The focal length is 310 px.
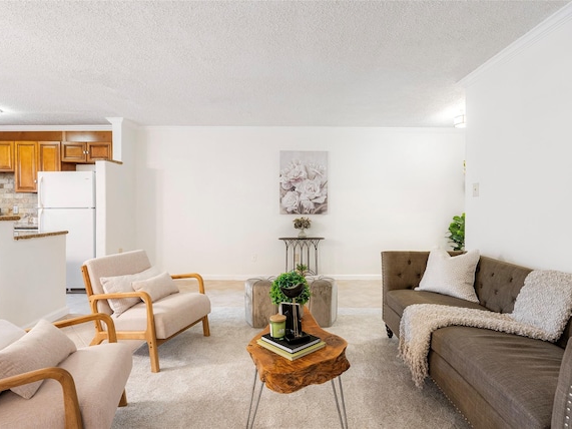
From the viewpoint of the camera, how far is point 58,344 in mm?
1577

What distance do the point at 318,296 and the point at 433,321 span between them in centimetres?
133

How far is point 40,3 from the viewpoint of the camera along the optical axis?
210 cm

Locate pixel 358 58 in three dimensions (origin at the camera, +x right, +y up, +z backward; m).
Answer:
(0.66, 1.43, -2.81)

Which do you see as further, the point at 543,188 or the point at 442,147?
the point at 442,147

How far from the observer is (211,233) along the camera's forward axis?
212 inches

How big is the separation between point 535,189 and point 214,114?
13.1 feet

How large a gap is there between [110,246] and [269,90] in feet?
10.8

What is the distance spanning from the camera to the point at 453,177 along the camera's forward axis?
209 inches

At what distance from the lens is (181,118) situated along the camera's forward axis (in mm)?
4878

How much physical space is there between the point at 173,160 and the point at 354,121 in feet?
10.2

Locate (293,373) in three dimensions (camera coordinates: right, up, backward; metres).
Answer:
(0.03, -0.72, -1.40)

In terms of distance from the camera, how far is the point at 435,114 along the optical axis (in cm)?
450

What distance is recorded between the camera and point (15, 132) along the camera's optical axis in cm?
526

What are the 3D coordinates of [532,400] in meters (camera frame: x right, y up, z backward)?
(0.97, -0.73, -1.19)

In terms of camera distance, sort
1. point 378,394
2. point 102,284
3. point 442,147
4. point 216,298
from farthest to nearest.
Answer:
point 442,147, point 216,298, point 102,284, point 378,394

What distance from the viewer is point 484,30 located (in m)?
2.36

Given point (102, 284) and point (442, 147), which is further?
point (442, 147)

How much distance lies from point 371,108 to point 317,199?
1718mm

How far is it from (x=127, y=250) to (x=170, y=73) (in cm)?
318

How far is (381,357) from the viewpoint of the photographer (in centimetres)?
252

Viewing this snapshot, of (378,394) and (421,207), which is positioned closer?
(378,394)

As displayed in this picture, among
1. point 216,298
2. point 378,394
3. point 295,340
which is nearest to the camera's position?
point 295,340
